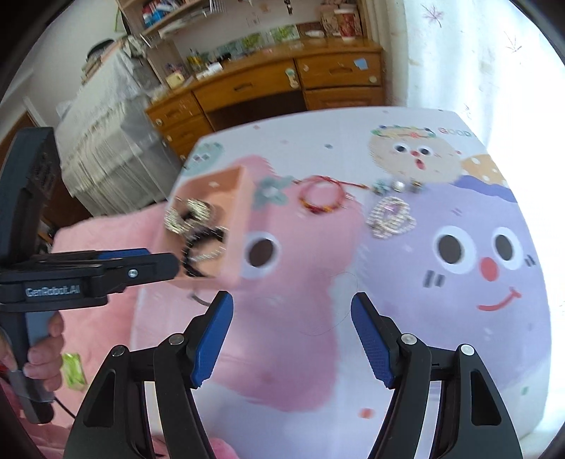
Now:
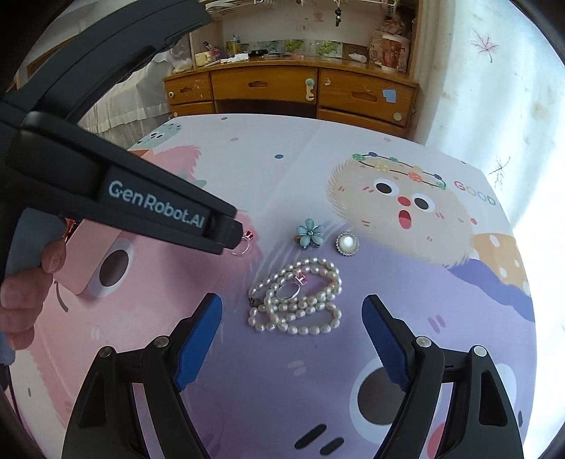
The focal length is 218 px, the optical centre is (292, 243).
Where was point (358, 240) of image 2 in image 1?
[403, 182]
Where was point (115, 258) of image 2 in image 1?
[257, 246]
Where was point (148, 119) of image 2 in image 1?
[145, 152]
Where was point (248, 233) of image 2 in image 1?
[347, 196]
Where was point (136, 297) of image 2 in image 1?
[298, 258]
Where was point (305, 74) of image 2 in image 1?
[282, 66]
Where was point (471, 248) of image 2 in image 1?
[461, 169]
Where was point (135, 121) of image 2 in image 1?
[132, 159]
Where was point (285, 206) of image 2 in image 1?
[356, 176]
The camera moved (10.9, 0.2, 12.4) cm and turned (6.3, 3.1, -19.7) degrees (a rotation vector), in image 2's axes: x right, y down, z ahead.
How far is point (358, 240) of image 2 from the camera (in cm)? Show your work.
Match in image 1: (403, 182)
Lens distortion: too large to triangulate
Estimated depth ≈ 17.1 cm
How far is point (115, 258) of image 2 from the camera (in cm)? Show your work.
Match in image 1: (257, 246)
Lens distortion: too large to triangulate
Estimated depth ≈ 16.3 cm
